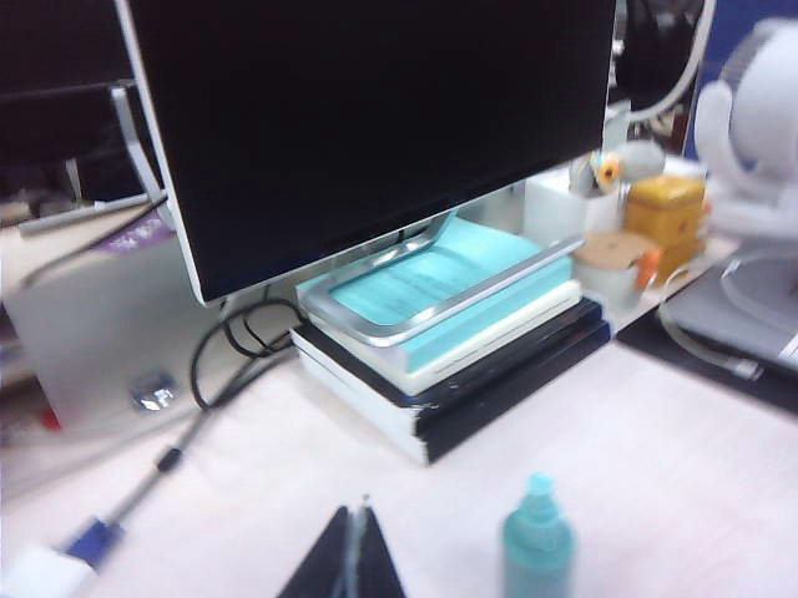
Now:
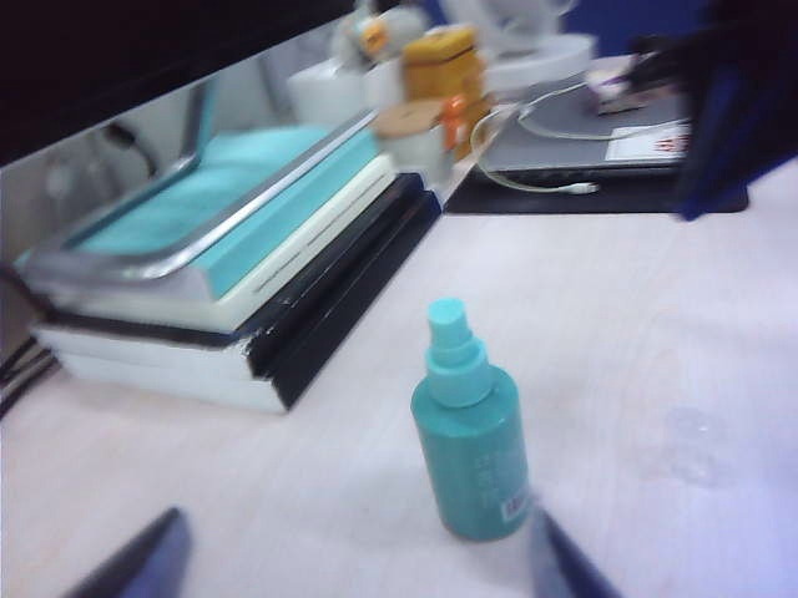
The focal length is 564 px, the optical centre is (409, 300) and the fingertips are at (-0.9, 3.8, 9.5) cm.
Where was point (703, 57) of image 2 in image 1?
out of view
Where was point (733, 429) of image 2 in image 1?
out of view
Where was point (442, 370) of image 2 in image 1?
[524, 519]
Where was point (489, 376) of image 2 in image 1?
[554, 538]
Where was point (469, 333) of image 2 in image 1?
[550, 502]
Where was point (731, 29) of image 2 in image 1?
out of view
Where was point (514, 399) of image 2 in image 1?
[571, 556]
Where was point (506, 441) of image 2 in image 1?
[553, 582]
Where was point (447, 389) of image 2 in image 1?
[524, 532]
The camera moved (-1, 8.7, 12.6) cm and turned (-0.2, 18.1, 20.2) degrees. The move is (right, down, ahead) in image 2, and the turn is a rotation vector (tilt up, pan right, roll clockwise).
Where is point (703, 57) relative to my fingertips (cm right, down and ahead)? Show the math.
Same point in image 1: out of view, so can't triangulate
Depth by eye ≈ 24.0 cm
Right of the camera = (x - centre x) · depth / focal length = (703 - 409) · 24.0 / 564 = 12.5 cm
Down from the camera = (y - centre y) · depth / focal length = (57 - 300) · 24.0 / 564 = -10.3 cm
Offset = (right, down, depth) - fingertips = (12.5, -10.3, 24.0) - (-0.9, 3.8, 9.5) = (13.4, -14.1, 14.5) cm
Between the fingers? no
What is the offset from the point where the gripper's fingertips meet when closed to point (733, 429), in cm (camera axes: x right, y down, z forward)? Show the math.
Same point in image 1: out of view, so can't triangulate
Depth by eye ≈ 28.6 cm
Right of the camera = (x - centre x) · depth / focal length = (733 - 409) · 28.6 / 564 = 16.4 cm
Down from the camera = (y - centre y) · depth / focal length = (429 - 300) · 28.6 / 564 = 6.5 cm
Offset = (right, down, depth) - fingertips = (16.4, 6.5, 28.6) - (-0.9, 3.8, 9.5) = (17.3, 2.7, 19.1) cm
Between the fingers? no
